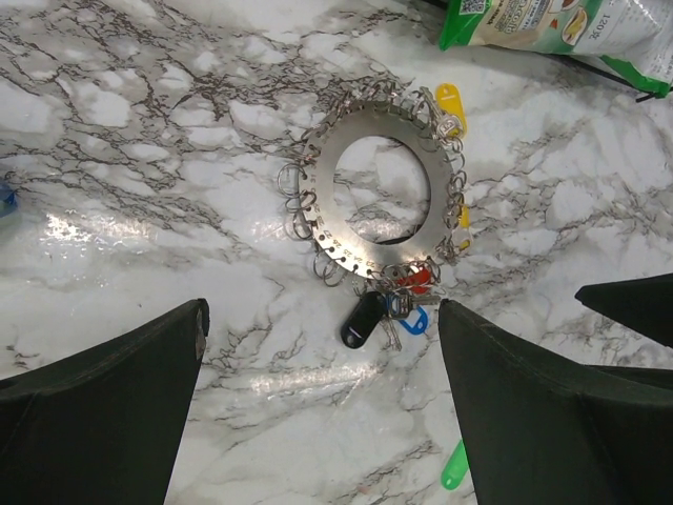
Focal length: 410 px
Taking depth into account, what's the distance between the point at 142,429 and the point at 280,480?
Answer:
approximately 8.7 inches
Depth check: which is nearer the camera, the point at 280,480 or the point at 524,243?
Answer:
the point at 280,480
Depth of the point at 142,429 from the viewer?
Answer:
approximately 4.0 inches
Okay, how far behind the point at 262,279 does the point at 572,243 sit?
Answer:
approximately 5.6 inches
